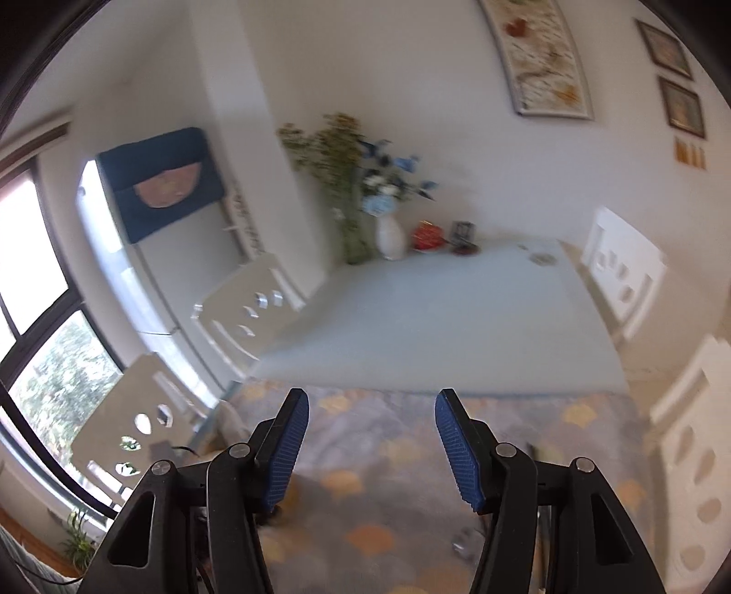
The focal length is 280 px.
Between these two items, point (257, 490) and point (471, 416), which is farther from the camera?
point (471, 416)

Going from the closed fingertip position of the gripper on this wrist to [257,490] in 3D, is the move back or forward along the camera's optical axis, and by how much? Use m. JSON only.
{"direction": "back", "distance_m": 0.064}

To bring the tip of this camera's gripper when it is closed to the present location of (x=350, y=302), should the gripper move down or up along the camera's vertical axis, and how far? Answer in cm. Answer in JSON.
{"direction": "up", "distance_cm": 9.5}

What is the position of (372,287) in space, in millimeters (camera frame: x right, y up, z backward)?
(15, 104, -792)

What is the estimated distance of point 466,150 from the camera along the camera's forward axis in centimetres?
71.8

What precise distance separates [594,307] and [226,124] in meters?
1.210

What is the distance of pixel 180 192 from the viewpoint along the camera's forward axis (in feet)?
2.886

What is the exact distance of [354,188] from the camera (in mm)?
866

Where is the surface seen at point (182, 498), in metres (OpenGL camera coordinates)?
(-0.057, -0.054, -0.061)

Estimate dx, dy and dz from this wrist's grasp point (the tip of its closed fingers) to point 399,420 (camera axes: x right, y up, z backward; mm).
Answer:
(48, -106, -272)

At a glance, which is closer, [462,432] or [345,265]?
[462,432]

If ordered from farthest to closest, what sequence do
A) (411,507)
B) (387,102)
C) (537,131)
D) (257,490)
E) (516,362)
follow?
(387,102), (537,131), (516,362), (411,507), (257,490)

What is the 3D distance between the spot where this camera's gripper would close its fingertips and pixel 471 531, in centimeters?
25.5

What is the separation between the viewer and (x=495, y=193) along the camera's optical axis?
2.528ft

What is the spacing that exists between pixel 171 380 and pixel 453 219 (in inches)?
37.87

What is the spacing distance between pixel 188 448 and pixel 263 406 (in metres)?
0.188

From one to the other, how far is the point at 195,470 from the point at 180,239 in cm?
119.3

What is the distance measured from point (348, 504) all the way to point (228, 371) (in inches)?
42.80

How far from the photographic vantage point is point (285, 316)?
88.2cm

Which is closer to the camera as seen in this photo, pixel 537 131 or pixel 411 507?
pixel 411 507

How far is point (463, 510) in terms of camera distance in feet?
0.872

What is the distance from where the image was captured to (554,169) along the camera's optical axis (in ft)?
2.097

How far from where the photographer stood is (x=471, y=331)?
1.743ft

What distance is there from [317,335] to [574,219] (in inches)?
35.25

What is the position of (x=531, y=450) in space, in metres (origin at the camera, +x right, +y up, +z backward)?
(0.212, -0.163, -0.294)

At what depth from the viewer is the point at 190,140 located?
0.857m

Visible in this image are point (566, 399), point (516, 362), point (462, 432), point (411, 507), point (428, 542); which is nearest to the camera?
point (462, 432)
